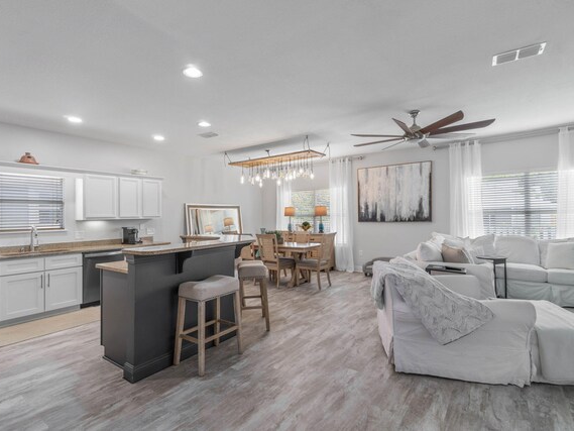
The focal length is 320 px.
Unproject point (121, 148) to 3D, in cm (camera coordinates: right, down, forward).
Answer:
(-293, -118, 547)

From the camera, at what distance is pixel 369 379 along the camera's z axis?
8.33ft

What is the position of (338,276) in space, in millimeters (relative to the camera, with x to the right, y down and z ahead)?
(1075, 1278, 6694)

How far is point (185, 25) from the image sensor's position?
2.18 metres

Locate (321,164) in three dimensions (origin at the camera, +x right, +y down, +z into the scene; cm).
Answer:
(83, -126, 775)

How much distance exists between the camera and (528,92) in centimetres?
361

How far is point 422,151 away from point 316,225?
284 cm

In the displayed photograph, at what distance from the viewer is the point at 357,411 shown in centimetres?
212

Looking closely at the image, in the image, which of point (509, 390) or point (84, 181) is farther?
point (84, 181)

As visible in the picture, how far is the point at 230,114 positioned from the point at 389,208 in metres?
4.14

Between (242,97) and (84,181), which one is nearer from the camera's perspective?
(242,97)

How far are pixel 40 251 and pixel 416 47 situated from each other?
5057 millimetres

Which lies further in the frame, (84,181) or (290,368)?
(84,181)

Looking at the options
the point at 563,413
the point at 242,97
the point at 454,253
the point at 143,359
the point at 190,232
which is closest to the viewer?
the point at 563,413

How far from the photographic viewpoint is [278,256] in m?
5.90

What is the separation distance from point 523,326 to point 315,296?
300 cm

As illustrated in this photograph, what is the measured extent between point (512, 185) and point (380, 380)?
481cm

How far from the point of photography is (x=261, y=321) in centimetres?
387

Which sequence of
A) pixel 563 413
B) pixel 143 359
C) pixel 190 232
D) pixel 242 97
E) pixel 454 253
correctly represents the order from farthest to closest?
1. pixel 190 232
2. pixel 454 253
3. pixel 242 97
4. pixel 143 359
5. pixel 563 413

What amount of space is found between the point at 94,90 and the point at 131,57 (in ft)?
3.04

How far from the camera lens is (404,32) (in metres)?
2.34

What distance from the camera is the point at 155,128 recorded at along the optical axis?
458 centimetres

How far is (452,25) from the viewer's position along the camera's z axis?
7.46 ft
